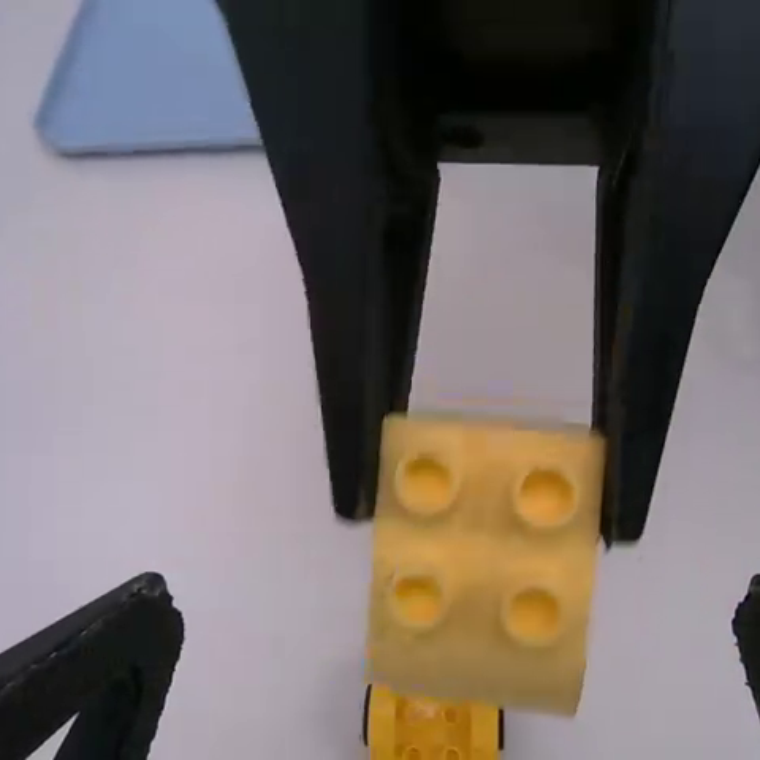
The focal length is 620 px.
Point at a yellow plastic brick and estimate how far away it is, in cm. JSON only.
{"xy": [488, 507], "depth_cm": 8.1}
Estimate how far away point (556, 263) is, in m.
0.40
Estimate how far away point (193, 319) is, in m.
0.38
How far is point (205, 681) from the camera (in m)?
0.29
